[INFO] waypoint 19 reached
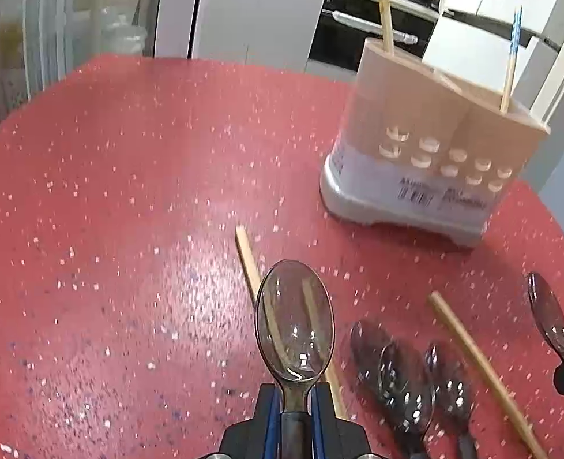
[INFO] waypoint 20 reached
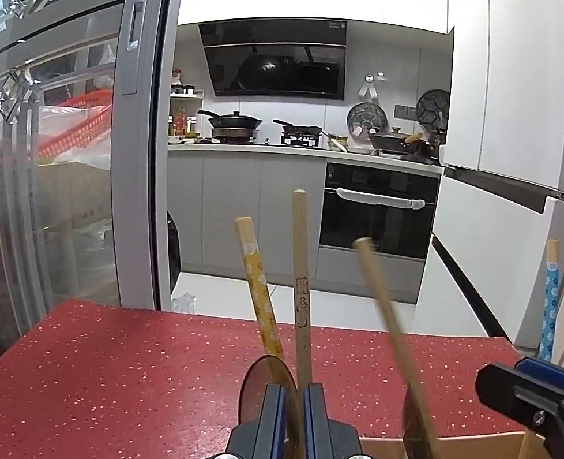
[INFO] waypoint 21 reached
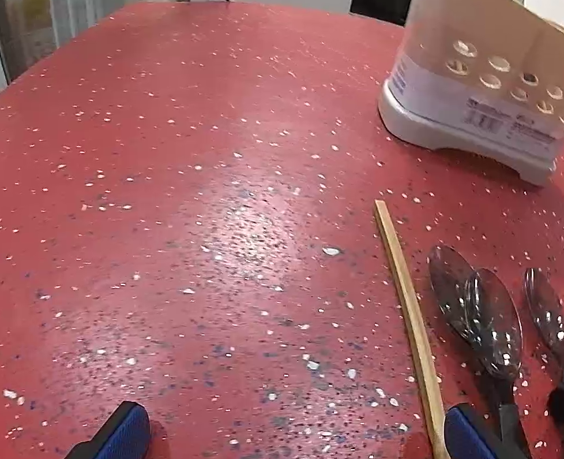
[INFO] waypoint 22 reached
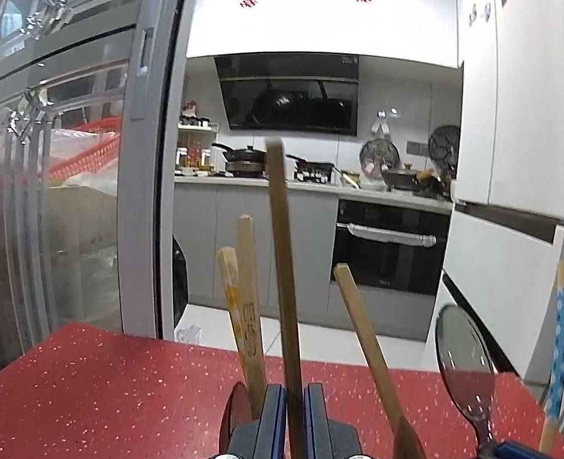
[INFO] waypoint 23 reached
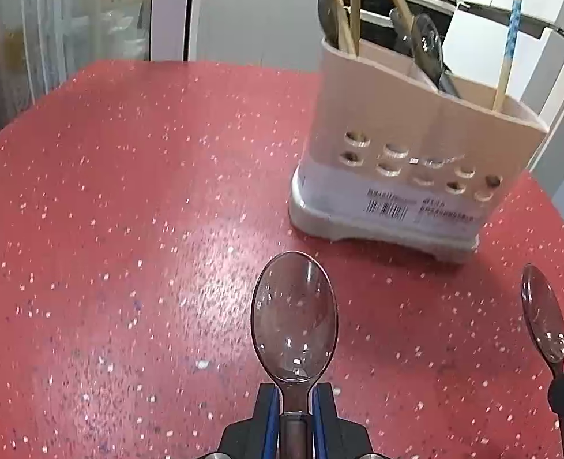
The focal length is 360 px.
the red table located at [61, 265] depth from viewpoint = 21cm
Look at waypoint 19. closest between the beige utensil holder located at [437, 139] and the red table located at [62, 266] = the red table
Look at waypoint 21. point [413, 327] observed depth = 13cm
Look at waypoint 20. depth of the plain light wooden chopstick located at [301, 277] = 14cm
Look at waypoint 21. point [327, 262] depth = 16cm
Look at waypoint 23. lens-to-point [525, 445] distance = 15cm
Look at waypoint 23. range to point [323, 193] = 24cm
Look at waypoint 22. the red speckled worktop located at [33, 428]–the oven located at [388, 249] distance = 173cm
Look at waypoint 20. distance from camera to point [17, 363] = 35cm
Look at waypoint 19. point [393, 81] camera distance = 20cm
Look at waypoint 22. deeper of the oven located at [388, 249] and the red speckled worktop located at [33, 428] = the oven
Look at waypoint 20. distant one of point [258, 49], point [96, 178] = point [258, 49]
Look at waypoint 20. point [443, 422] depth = 30cm
